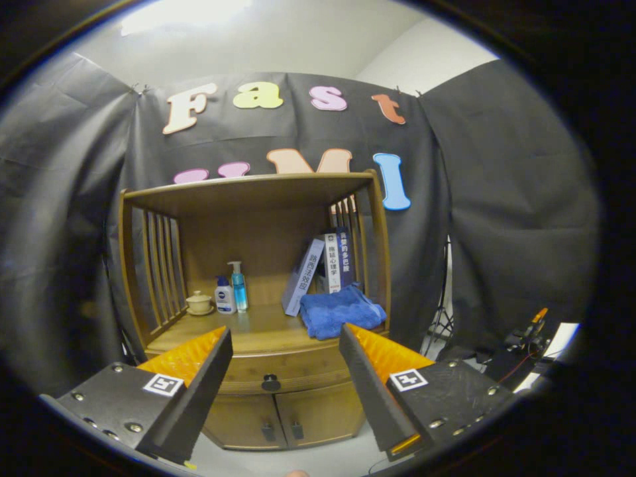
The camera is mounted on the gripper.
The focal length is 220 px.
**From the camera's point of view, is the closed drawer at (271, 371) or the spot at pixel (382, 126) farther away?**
Between the spot at pixel (382, 126) and the closed drawer at (271, 371), the greater distance from the camera belongs to the spot at pixel (382, 126).

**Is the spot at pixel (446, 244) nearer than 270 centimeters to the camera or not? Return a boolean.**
True

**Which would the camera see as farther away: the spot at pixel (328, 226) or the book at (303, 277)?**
Between the spot at pixel (328, 226) and the book at (303, 277), the more distant from the lens is the spot at pixel (328, 226).

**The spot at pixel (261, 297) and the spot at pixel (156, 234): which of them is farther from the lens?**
Depth comparison of the spot at pixel (261, 297) and the spot at pixel (156, 234): the farther is the spot at pixel (261, 297).

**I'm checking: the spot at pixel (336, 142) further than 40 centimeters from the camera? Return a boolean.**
True

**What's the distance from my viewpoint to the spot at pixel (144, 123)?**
From the look of it, the spot at pixel (144, 123) is 62.7 centimeters from the camera.

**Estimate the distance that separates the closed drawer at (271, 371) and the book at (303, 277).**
Straight-line distance, the closed drawer at (271, 371) to the book at (303, 277): 30.6 centimeters.

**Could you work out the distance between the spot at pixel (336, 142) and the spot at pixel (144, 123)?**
The 3D distance between the spot at pixel (336, 142) and the spot at pixel (144, 123) comes to 94.9 centimeters.

